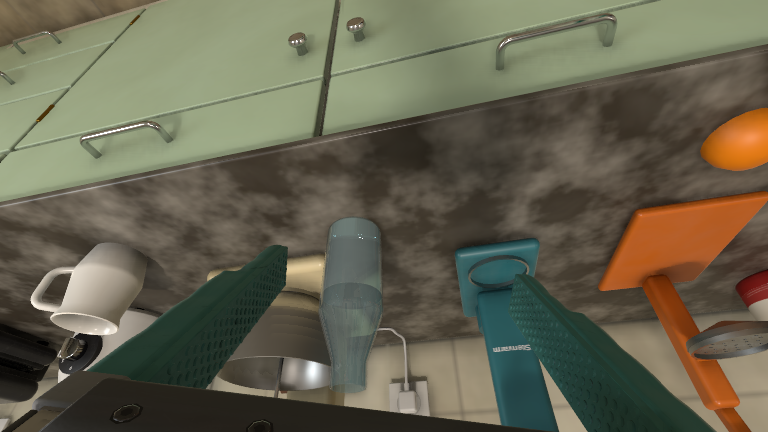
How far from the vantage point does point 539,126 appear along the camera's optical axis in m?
0.359

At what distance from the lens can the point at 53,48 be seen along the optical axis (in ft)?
3.104

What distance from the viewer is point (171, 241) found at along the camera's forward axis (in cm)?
50.3

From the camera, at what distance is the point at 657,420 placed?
0.095 m

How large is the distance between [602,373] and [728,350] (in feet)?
1.671

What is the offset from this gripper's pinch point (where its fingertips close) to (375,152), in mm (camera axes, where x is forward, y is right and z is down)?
(177, -18, -104)

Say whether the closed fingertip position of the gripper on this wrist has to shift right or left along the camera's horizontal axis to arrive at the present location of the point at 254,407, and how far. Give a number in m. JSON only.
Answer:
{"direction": "left", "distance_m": 0.033}

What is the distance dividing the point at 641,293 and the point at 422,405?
18.65 inches

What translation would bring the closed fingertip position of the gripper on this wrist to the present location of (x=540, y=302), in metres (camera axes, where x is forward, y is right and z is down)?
(-0.038, 0.064, 0.004)

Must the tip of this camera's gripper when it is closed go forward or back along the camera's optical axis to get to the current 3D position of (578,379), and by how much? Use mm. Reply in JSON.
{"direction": "back", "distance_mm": 76}

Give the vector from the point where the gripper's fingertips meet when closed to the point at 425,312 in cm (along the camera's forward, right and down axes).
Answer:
(50.2, 7.4, 15.5)

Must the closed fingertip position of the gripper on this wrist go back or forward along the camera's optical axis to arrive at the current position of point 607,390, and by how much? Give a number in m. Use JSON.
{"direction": "back", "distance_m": 0.093}

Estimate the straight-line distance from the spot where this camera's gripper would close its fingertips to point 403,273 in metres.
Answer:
0.385

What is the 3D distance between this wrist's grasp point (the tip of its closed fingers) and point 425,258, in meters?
0.351

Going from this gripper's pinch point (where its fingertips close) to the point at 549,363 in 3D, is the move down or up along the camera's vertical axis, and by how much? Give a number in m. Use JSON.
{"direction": "down", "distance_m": 0.026}

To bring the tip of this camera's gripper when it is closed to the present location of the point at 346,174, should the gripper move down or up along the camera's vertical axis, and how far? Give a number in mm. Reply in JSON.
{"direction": "up", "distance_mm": 84}

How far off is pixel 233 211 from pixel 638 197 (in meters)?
0.510

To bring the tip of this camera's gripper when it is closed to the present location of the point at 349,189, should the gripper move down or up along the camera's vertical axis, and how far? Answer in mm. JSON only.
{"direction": "up", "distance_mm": 68}

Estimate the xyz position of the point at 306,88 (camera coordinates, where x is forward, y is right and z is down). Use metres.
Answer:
(0.507, -0.110, -0.181)

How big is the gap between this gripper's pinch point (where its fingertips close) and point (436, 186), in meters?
0.238
